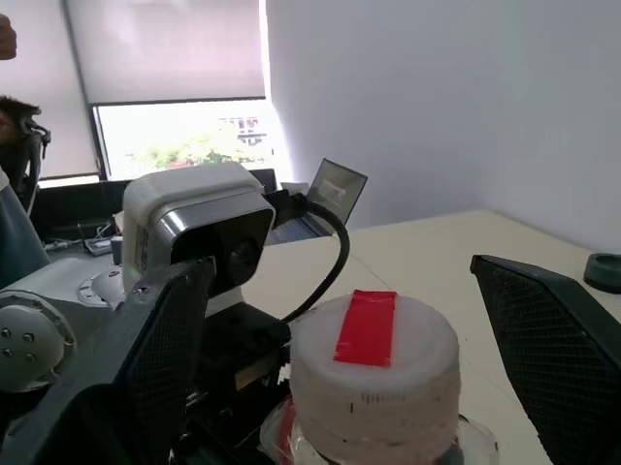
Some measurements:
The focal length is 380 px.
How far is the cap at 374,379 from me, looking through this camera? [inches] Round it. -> 3 in or so.
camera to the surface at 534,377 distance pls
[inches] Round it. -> Maybe 3 in.
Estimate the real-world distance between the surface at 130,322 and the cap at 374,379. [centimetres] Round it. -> Roughly 5 cm in a straight line.
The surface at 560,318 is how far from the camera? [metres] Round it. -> The surface at 560,318 sits about 0.07 m away.
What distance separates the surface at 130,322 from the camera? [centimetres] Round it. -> That's 7 cm.
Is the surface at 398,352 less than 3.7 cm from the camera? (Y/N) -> N
